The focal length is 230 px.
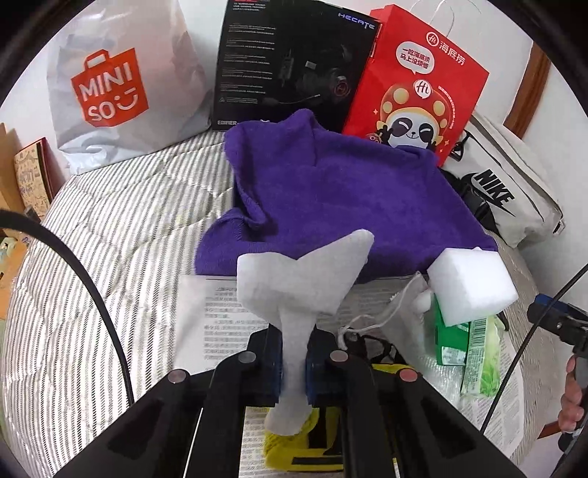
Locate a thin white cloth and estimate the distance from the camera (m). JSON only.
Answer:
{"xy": [298, 291], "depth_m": 0.107}

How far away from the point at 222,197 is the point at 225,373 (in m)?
0.186

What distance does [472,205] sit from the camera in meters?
0.323

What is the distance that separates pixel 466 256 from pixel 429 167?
0.858ft

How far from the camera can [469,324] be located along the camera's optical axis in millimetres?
152

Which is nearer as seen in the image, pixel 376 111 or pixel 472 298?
pixel 472 298

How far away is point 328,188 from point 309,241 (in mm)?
85

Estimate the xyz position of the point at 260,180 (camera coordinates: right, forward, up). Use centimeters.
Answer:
(-3.3, 23.3, 8.0)

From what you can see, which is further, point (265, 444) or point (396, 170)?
point (396, 170)

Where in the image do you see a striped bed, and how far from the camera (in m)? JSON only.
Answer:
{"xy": [121, 235], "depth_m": 0.167}

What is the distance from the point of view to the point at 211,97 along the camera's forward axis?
26.6cm

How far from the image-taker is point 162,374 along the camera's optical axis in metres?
0.114

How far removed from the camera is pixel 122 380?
0.336 feet

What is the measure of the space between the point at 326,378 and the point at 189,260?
0.465 feet

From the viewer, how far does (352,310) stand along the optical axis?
16.7cm

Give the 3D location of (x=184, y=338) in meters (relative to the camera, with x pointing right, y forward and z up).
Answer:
(-0.069, 0.129, -0.055)

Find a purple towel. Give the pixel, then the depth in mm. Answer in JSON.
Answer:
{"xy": [331, 199], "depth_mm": 236}

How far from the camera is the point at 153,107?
0.618 feet

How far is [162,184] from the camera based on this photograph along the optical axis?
21.5 centimetres

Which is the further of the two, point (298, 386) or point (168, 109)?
point (168, 109)
